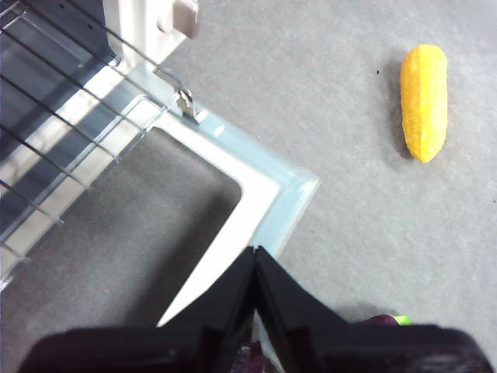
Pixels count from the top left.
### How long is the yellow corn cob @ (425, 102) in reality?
5.1 inches.

